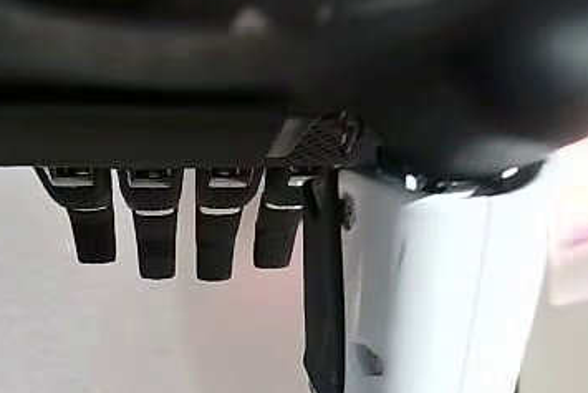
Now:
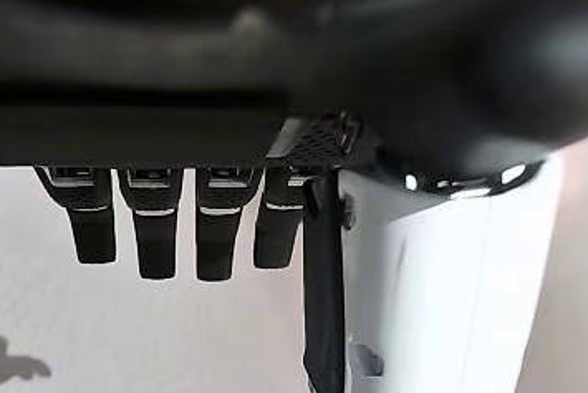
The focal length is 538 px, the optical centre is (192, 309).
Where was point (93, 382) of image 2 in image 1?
out of view
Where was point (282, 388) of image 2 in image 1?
out of view
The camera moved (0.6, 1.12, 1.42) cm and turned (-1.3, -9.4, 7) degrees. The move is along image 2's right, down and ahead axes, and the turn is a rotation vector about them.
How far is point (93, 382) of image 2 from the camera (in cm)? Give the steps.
Match in image 1: out of view, so can't triangulate
Depth ~ 67.0 cm
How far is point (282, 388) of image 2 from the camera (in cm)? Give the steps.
Match in image 1: out of view, so can't triangulate
Depth ~ 81.1 cm
